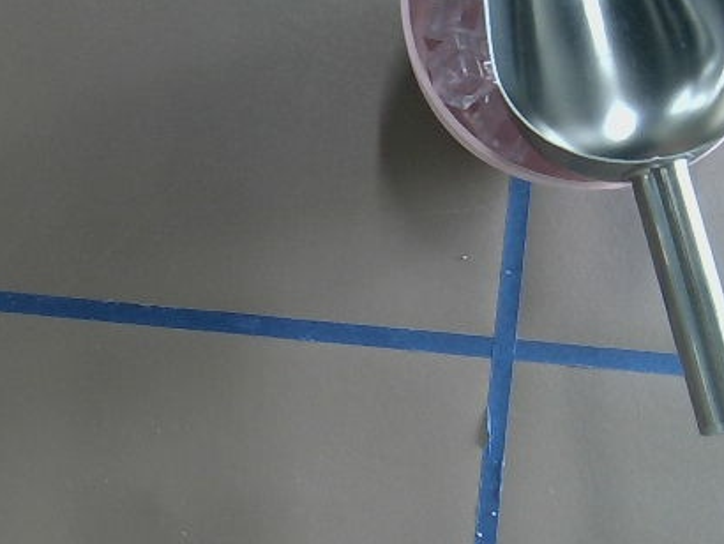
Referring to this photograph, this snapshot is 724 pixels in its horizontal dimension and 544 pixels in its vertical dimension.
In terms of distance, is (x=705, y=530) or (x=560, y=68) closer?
(x=560, y=68)

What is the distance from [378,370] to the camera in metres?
0.38

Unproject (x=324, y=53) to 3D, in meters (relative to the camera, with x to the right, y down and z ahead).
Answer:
(-0.018, -0.103, 0.393)

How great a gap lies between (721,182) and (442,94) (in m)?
0.14

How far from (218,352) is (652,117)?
0.687ft

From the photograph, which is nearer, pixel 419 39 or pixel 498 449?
pixel 419 39

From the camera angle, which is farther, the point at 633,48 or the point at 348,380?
the point at 348,380

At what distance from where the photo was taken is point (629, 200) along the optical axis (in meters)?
0.40

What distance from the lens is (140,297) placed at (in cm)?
38.0

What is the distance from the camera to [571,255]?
1.284 feet

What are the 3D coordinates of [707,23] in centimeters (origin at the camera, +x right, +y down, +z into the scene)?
(12.4, -8.9, 30.8)

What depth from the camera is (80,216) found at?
0.38m

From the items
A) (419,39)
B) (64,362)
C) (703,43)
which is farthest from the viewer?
(64,362)

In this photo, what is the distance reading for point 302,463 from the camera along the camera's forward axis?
1.239 ft

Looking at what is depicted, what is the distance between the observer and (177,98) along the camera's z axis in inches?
15.27

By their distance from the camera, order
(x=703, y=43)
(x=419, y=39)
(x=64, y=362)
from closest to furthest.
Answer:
(x=703, y=43) < (x=419, y=39) < (x=64, y=362)

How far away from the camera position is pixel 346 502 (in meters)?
0.38

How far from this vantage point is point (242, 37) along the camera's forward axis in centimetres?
39.2

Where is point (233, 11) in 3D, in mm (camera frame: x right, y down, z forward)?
(-61, -124, 392)

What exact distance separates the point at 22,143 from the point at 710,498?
0.36 meters

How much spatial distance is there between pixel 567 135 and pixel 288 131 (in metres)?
0.14

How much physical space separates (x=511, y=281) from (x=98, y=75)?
0.717ft

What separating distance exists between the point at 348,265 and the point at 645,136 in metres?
0.14
